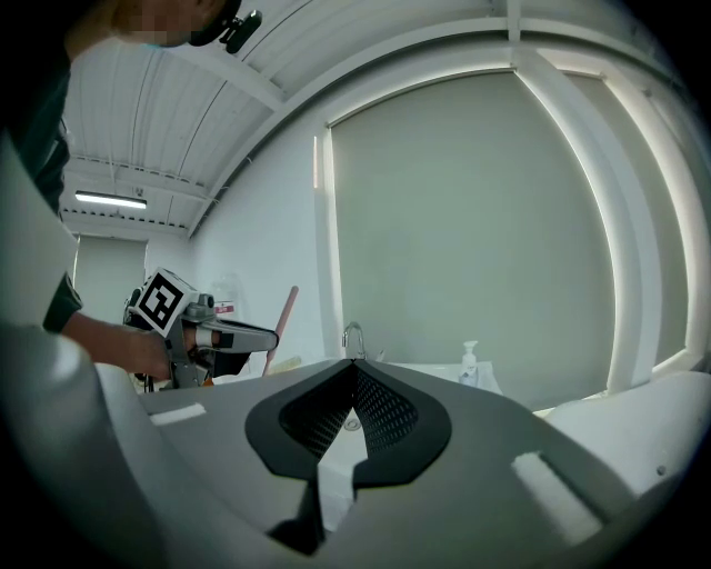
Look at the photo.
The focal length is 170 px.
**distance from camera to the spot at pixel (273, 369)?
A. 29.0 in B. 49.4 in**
A

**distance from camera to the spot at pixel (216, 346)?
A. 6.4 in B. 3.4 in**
A

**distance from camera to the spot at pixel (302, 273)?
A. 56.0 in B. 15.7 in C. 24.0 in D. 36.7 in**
D

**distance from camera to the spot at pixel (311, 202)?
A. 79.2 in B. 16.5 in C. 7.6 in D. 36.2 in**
D

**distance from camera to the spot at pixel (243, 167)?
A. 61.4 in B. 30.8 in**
A

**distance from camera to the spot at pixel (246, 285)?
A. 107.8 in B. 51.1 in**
B

